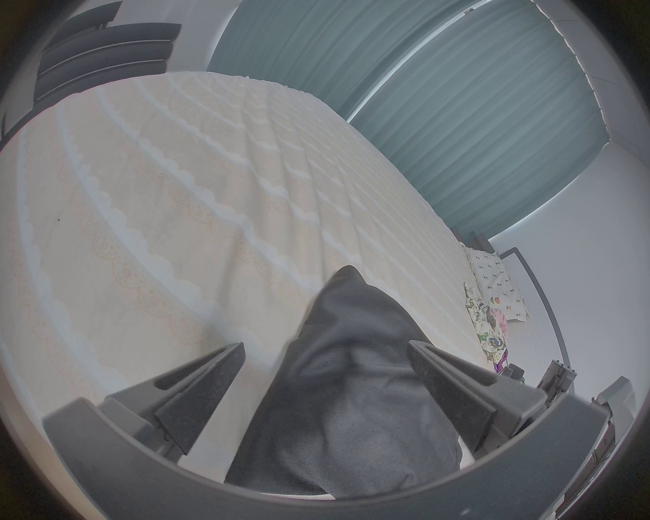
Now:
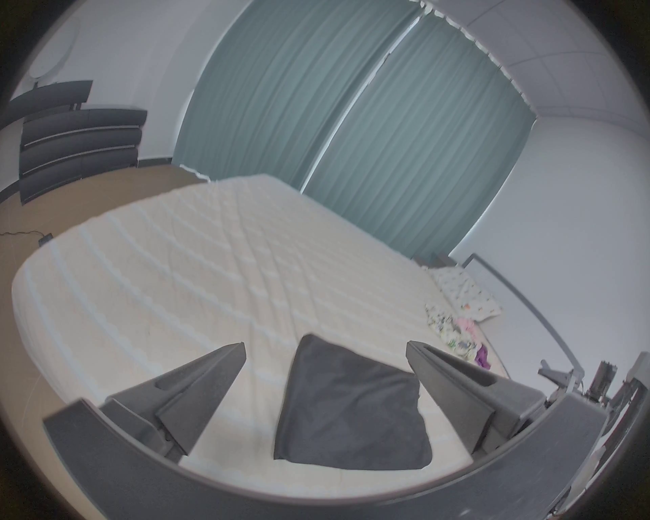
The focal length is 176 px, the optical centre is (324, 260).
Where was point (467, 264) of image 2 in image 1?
[506, 256]
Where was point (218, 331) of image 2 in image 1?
[175, 235]
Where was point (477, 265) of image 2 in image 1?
[516, 261]
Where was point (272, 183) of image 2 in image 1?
[315, 102]
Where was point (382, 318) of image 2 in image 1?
[430, 283]
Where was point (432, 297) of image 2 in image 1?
[468, 277]
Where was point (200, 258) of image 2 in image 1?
[194, 130]
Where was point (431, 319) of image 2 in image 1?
[470, 301]
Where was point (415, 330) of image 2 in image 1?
[457, 310]
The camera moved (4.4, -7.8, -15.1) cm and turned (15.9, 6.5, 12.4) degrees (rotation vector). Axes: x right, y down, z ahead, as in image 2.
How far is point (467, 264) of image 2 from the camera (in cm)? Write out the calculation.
Match in image 1: (506, 256)
Lens distortion: too large to triangulate
Depth: about 147.0 cm
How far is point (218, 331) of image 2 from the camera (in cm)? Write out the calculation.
Match in image 1: (175, 235)
Lens distortion: too large to triangulate
Depth: about 24.6 cm
